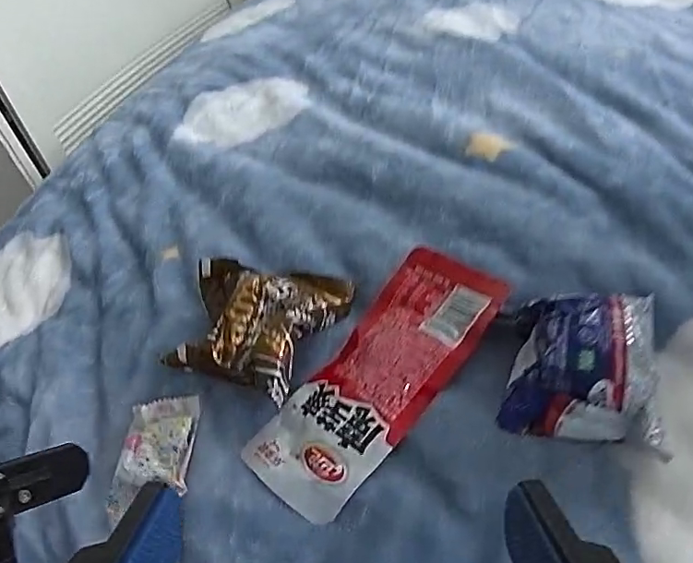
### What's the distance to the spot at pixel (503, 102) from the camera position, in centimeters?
It's about 39 cm away.

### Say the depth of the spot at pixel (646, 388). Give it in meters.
0.20 m.

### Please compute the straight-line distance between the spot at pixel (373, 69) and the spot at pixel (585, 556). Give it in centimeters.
Around 48 cm, point to point.

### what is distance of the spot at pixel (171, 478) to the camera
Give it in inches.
Roughly 10 in from the viewpoint.

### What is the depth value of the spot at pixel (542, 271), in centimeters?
That's 28 cm.

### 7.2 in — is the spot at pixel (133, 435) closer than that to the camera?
Nope

